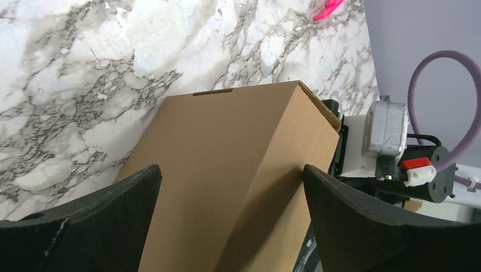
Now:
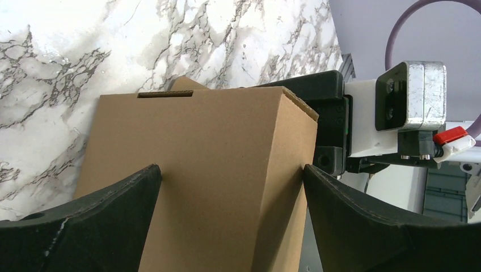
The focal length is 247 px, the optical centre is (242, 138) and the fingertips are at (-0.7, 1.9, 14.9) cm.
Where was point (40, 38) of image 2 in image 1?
[139, 59]
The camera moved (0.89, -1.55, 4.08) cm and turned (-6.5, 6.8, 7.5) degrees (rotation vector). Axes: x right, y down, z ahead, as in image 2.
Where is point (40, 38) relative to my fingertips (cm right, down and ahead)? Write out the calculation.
In image 1: (139, 59)
Lens distortion: small
With the camera's turn undone = (139, 59) rotated by (6.5, -6.8, -7.5) degrees = (85, 39)
Disparity in x = 85 - 40 = 45 px
Pixels from centre = 85 - 242 = -157 px
Depth = (focal length * move right - pixels from centre * move ahead) / disparity = (247 * 0.89 - (-157) * 4.08) / 45 = (219.83 - (-640.56)) / 45 = 860.39 / 45 = 19.1 cm
Right of the camera ≈ -15.9 cm
Down from the camera ≈ -7.9 cm
From the fingertips = (right, down, depth) - fingertips = (-15.9, -7.9, 19.1) - (-0.7, 1.9, 14.9) = (-15.2, -9.8, 4.2) cm
Between the fingers? no
